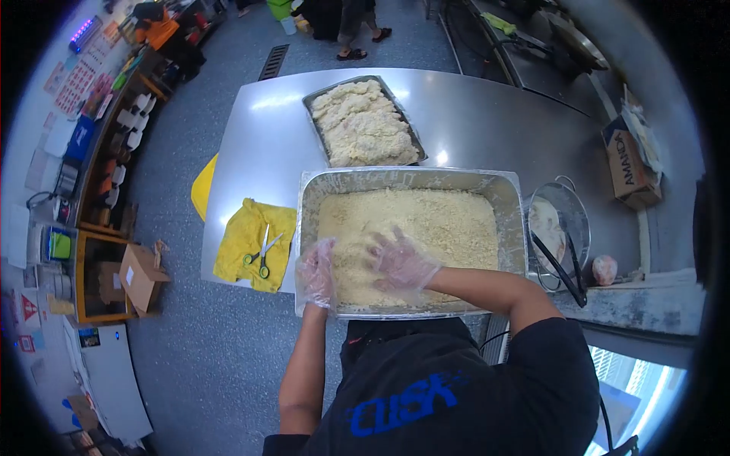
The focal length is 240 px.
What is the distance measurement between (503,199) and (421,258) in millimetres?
286

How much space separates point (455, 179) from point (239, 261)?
0.646 m

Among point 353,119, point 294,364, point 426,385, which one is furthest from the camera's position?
point 353,119

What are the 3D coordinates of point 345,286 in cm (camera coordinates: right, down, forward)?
(-1.9, 13.2, 55.7)

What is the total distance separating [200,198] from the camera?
1028mm

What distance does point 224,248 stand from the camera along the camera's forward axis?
0.665m

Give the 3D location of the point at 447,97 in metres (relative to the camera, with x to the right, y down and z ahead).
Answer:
(0.608, -0.867, 1.248)

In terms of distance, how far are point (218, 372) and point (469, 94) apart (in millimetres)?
2571

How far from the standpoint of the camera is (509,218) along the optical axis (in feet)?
1.644

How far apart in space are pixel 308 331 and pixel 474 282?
31.4 cm

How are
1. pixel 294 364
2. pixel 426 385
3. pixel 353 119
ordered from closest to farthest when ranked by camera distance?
pixel 426 385 < pixel 294 364 < pixel 353 119

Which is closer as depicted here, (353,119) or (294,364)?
(294,364)

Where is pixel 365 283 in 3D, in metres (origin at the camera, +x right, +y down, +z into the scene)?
(0.029, 0.122, 0.544)

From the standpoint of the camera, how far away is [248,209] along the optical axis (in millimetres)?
657

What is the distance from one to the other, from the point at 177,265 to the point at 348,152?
6.151 feet

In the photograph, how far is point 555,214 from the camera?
524 mm

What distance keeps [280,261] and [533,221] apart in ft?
2.437

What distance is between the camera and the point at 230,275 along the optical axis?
0.647 meters

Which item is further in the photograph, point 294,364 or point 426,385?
point 294,364

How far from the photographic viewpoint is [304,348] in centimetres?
38.9

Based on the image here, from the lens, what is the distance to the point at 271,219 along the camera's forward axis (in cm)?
65.6

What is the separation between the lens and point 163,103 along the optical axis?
1.648 metres
